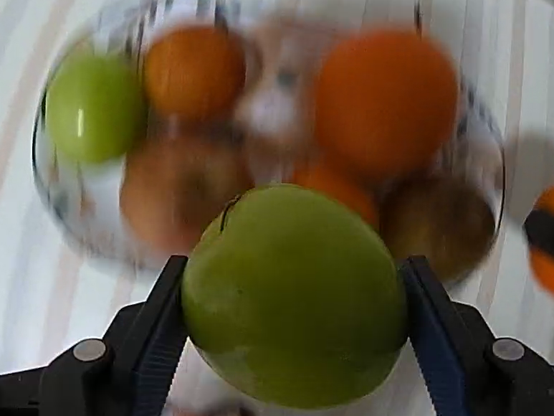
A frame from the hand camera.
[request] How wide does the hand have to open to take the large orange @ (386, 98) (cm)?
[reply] 7.1 cm
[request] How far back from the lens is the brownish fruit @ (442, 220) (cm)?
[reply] 20.0 cm
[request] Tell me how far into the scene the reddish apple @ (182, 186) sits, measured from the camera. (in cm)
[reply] 17.7 cm
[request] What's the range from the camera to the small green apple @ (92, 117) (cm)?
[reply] 18.5 cm
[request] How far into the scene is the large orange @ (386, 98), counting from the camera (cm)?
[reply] 19.3 cm
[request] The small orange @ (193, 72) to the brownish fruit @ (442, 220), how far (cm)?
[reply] 13.7 cm
